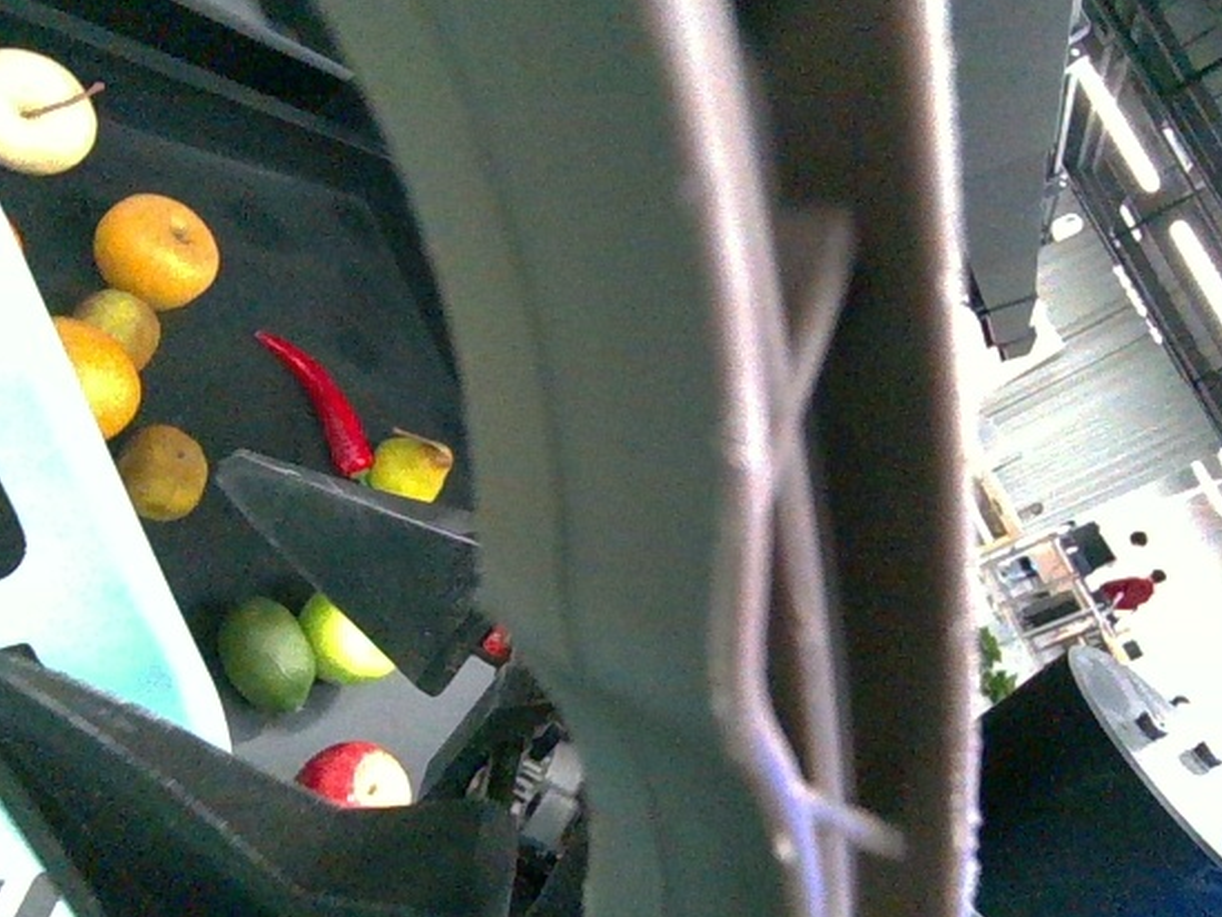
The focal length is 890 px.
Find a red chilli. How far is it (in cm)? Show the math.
Position in the image: (321, 403)
Edge pixels: (285, 339), (364, 471)
Span in the image = √((364 − 285)² + (471 − 339)²) = 154 px
Actual span ≈ 12.3 cm
Depth = focal length × actual span / span in the image = 890 × 12.3 / 154 = 71.1 cm
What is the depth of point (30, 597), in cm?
20.0
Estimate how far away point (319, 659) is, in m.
0.58
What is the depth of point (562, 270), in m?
0.05
